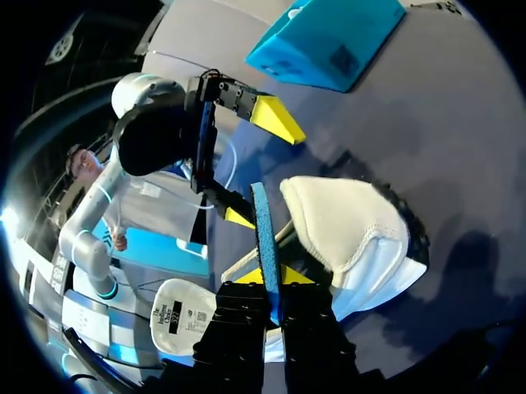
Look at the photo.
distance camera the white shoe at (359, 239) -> ~0.069 m
